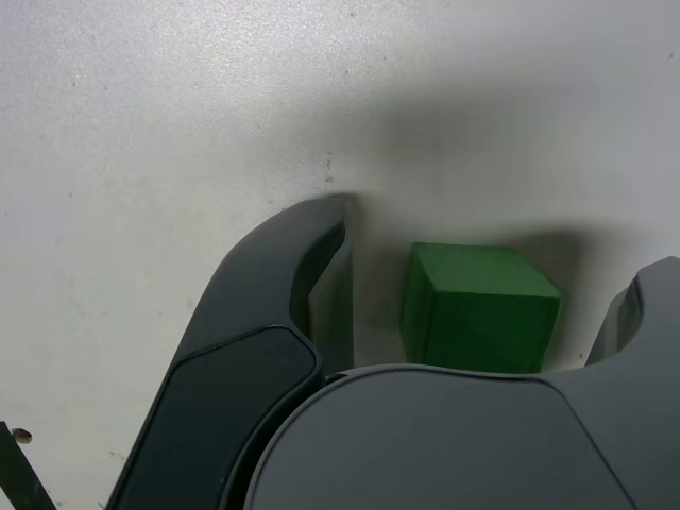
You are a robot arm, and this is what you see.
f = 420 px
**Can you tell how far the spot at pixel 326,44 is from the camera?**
Around 13.0 centimeters.

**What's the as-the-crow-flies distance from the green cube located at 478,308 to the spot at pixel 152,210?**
About 11.7 centimeters, straight-line.

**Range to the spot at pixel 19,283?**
Its depth is about 16.2 centimeters.

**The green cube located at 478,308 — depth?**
It's roughly 12.1 centimeters from the lens.

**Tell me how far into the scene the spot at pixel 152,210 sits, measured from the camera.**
Somewhere near 15.1 centimeters.

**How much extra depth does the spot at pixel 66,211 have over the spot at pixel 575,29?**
Roughly 2.2 centimeters farther from the camera.

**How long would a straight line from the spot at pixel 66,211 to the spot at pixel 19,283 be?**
It's about 3.9 centimeters.

